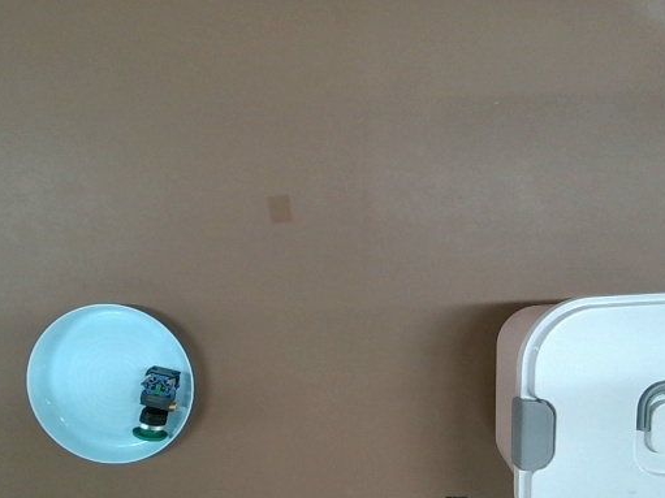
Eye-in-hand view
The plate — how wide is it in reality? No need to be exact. 18 centimeters, roughly.
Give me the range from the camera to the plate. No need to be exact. It's about 57 centimeters away.
